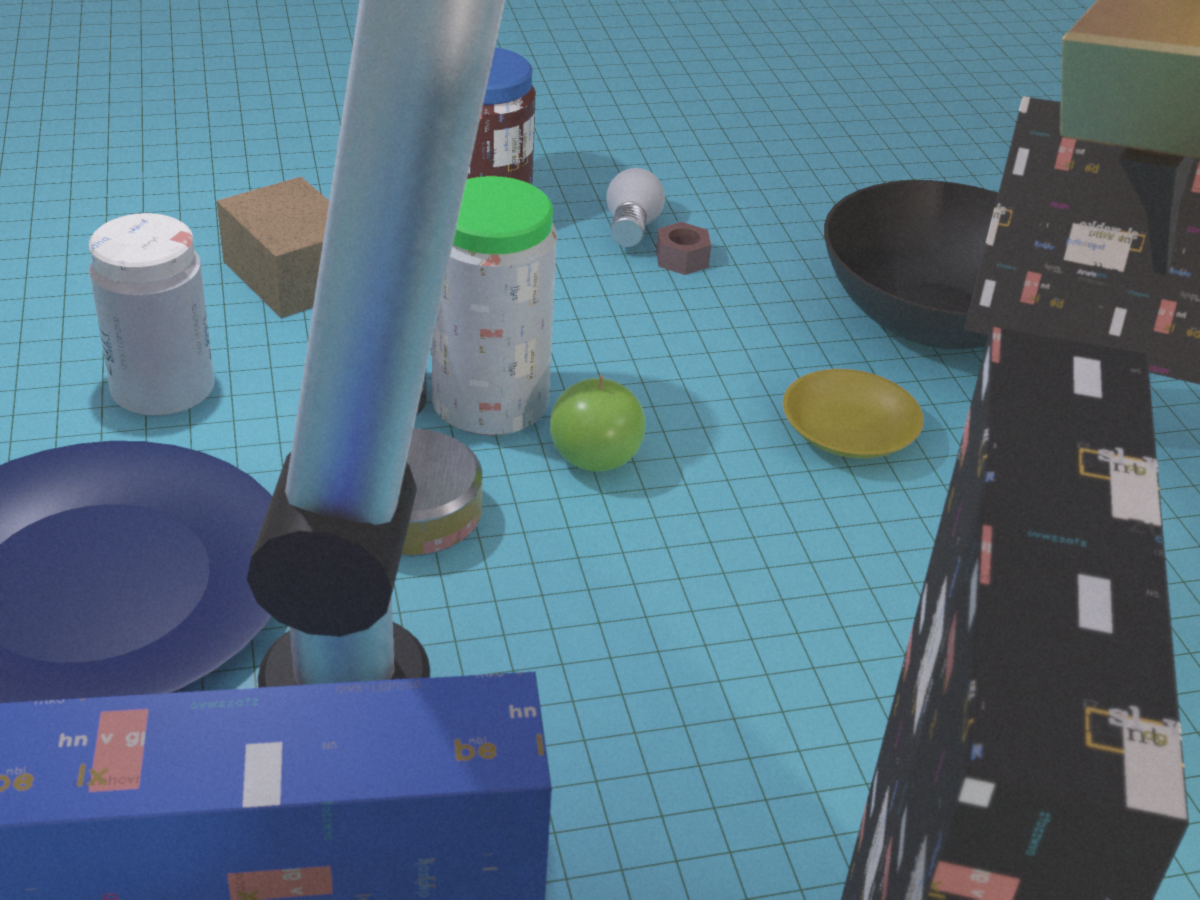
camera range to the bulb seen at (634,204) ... 1.171 m
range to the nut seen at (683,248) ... 1.152 m
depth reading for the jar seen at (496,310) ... 0.928 m
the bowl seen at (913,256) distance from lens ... 1.176 m
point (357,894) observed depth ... 0.600 m
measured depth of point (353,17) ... 1.490 m
